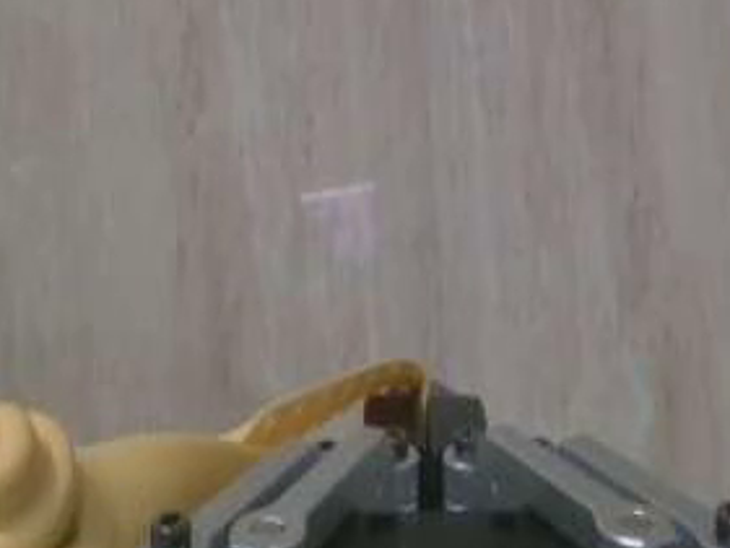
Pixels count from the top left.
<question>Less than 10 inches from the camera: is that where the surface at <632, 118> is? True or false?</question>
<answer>false</answer>
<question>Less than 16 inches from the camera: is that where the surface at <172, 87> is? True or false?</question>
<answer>false</answer>
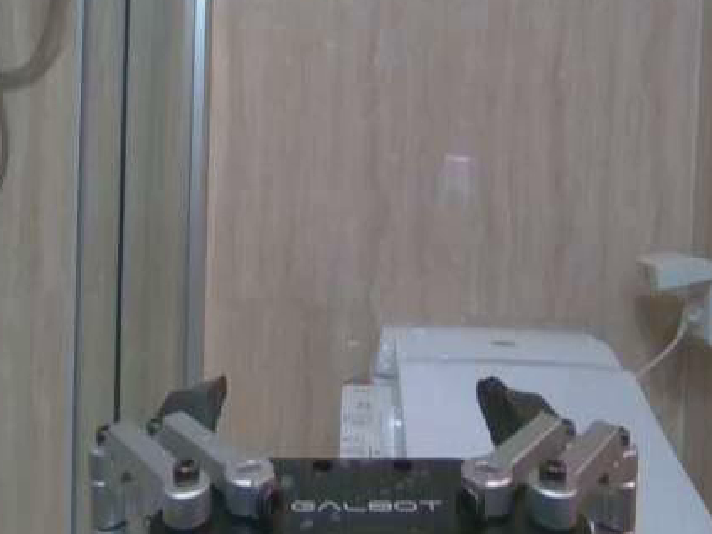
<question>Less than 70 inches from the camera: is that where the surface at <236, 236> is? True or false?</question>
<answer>true</answer>
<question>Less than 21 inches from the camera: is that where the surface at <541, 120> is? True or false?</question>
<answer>false</answer>
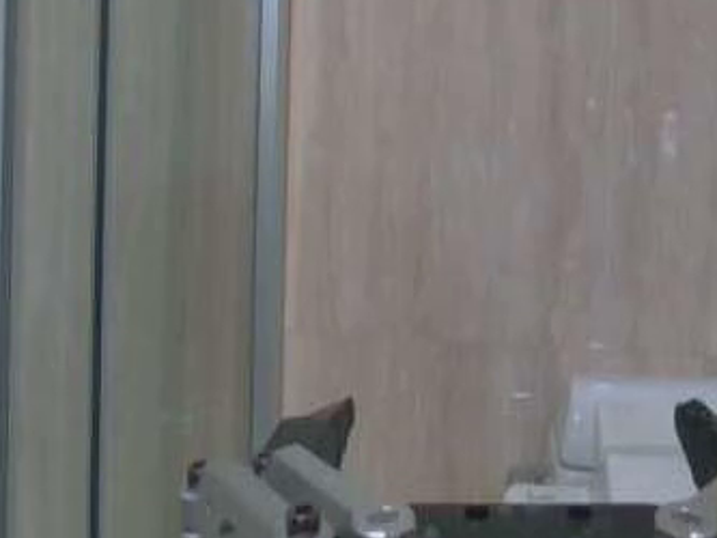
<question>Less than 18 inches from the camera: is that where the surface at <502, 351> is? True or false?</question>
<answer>false</answer>
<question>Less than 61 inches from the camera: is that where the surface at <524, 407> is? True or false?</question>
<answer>true</answer>
